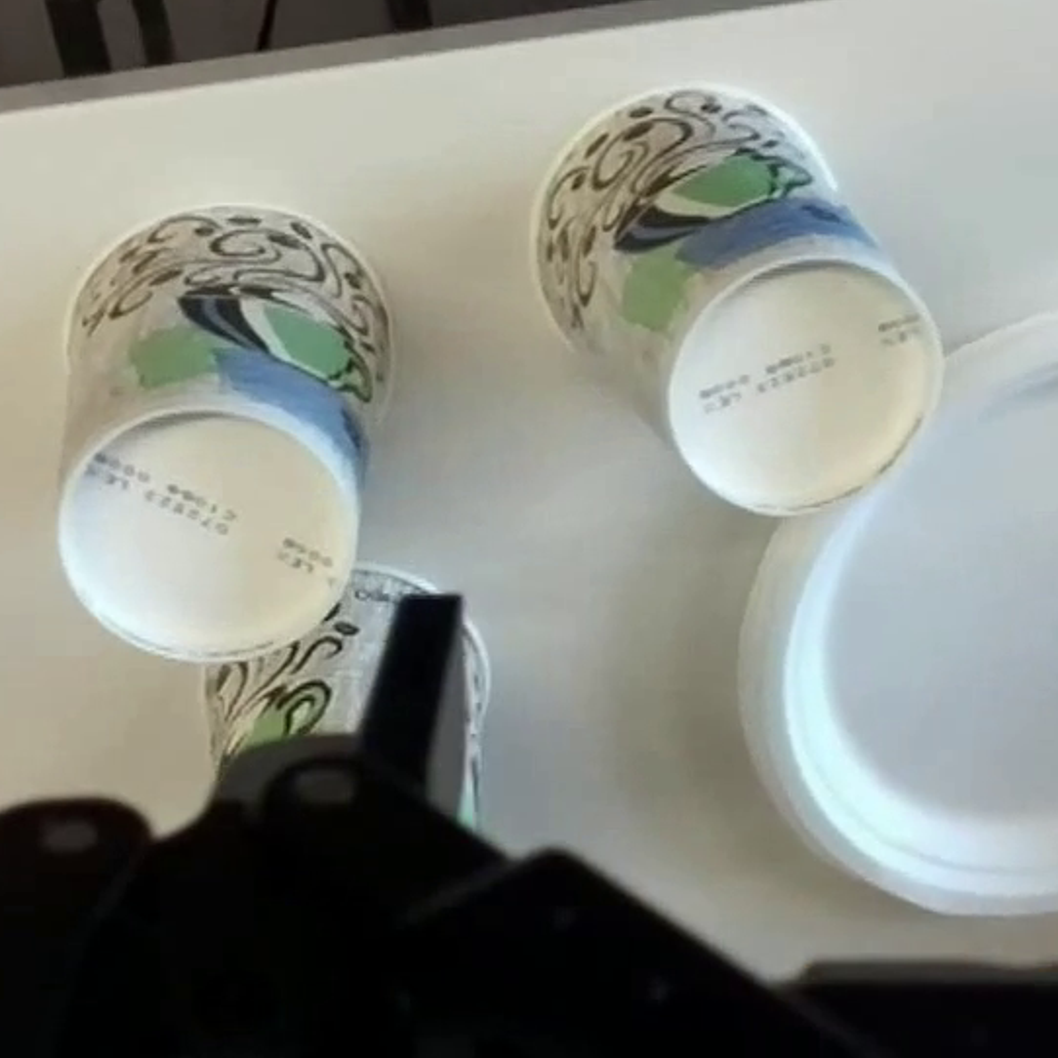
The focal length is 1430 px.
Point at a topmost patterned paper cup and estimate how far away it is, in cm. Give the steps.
Location: (727, 285)
Edge pixels: (633, 396), (840, 204)
Apparent size = sqrt((840 - 633)^2 + (396 - 204)^2) = 282 px
Real size: about 6.2 cm
Distance from the camera = focal length * real size / apparent size = 1430 * 6.2 / 282 = 31.4 cm
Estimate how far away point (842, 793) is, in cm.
48.1
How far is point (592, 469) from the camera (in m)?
0.426
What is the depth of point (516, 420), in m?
0.416
